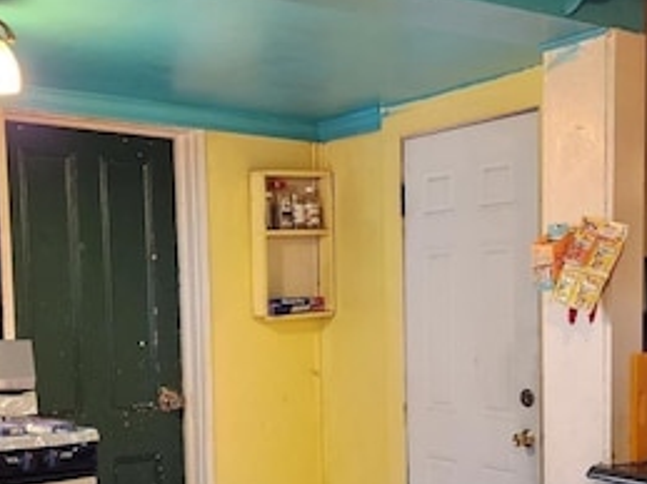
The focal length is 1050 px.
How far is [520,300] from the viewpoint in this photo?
3.66 m

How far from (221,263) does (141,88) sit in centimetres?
80

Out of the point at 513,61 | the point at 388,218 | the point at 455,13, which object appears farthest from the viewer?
the point at 388,218

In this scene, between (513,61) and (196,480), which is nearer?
(513,61)

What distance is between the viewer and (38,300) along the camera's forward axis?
13.6 feet

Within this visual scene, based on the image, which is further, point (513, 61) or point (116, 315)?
point (116, 315)

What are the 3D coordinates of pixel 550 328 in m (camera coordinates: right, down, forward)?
(0.59, 0.22, 2.71)

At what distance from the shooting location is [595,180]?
2.62 m

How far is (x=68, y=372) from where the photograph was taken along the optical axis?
4.20 metres

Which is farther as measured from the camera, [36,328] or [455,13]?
[36,328]

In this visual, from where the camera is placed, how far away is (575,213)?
2670mm

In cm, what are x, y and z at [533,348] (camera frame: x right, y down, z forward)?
(73, 37, 361)

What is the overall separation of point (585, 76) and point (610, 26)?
13cm

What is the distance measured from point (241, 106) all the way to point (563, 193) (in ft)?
6.55

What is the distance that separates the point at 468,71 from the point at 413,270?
843mm

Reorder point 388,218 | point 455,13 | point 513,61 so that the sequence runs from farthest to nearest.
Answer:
point 388,218 → point 513,61 → point 455,13

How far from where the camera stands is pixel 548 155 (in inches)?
109

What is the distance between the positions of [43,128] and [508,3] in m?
2.31

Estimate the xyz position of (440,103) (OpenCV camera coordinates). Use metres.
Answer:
(0.45, -0.52, 4.05)

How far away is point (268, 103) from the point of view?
4.34 meters

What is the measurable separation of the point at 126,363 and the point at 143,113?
39.7 inches

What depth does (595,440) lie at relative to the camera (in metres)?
2.56

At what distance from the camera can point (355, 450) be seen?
448cm
